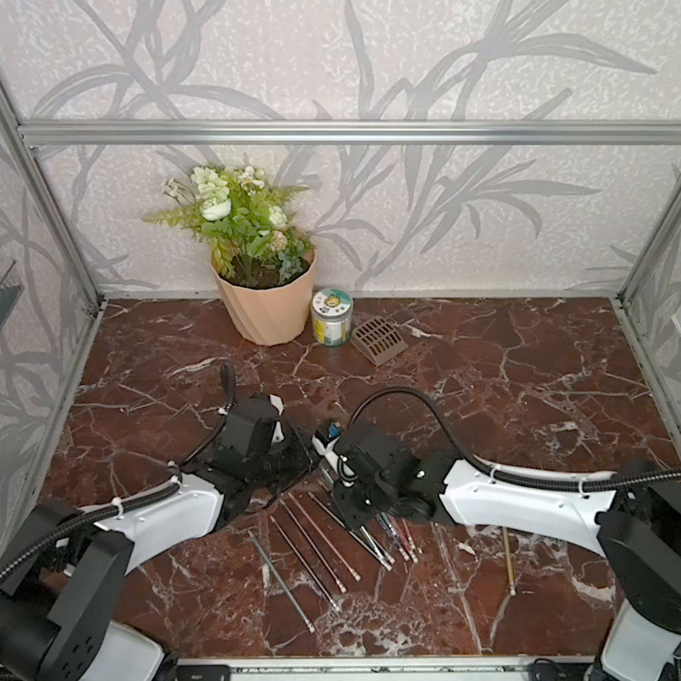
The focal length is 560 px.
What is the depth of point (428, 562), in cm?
86.9
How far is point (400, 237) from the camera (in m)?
1.17
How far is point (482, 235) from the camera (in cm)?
116.0
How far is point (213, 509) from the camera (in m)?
0.63
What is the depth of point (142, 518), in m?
0.53
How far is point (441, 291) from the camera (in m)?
1.27
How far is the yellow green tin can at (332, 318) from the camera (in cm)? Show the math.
Opposite edges: (332, 289), (332, 346)
Physical size ≈ 11.4 cm
Size in the image = 346 - 289 = 57 px
Depth = focal length * physical size / size in the image = 560 * 11.4 / 57 = 112.0 cm
